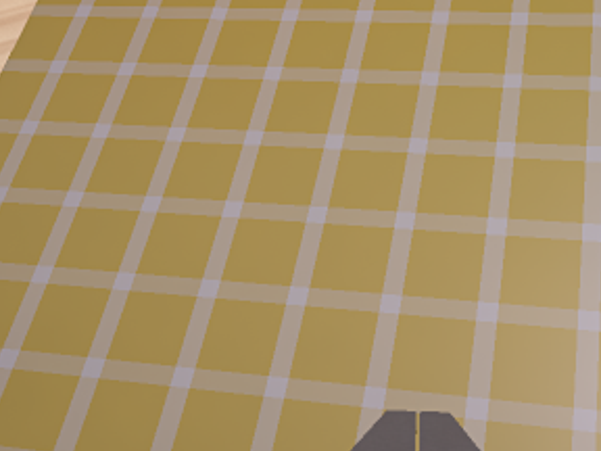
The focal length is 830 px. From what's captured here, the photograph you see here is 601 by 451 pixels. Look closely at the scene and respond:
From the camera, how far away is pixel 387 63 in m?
0.233

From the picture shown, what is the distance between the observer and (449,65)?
22.8 cm

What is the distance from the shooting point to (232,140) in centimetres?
23.2

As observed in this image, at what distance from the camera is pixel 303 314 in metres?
0.200

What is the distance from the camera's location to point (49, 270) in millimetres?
224

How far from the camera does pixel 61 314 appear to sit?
0.709ft

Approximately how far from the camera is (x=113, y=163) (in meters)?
0.237

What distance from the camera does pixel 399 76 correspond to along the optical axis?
23.0 centimetres

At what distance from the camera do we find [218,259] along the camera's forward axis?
0.700 feet
